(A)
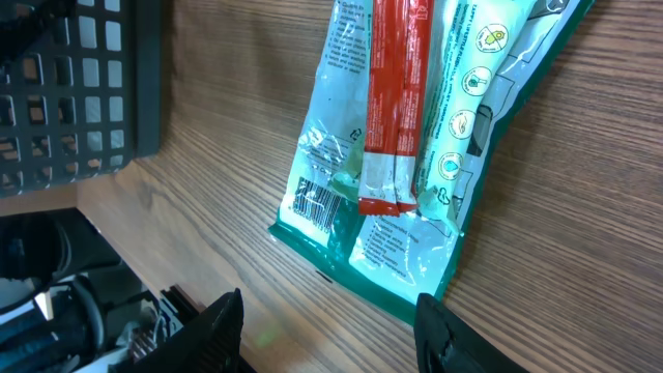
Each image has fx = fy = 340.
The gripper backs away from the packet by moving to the left.
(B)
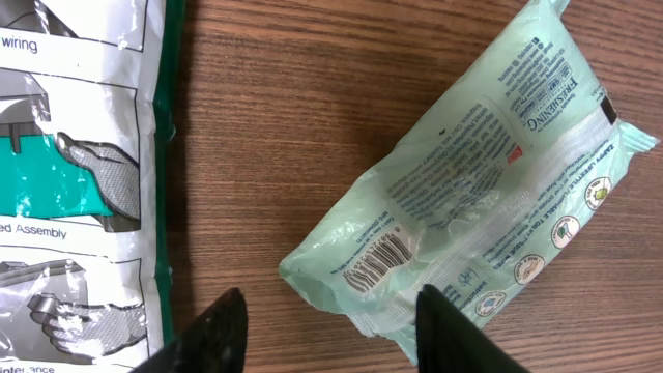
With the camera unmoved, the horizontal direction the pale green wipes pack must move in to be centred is left.
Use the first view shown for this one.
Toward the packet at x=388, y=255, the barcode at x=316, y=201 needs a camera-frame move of 4.7cm to the right, 3.4cm down and 2.4cm back.
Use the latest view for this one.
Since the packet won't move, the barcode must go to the left in the image to meet it.
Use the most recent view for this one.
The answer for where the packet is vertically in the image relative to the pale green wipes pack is up.
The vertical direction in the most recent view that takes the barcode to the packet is up.
